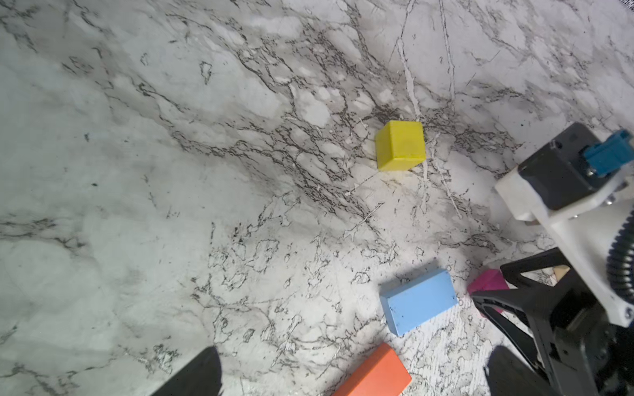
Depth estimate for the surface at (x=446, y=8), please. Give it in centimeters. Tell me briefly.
About 27.4 centimetres from the camera.
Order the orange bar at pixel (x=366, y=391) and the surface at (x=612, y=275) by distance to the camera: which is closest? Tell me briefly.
The surface at (x=612, y=275) is in front.
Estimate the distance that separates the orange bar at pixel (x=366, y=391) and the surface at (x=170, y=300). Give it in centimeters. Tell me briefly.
I get 14.5 centimetres.
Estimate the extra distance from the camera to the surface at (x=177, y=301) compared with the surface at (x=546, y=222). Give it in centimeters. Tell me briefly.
It's 5.4 centimetres farther away.
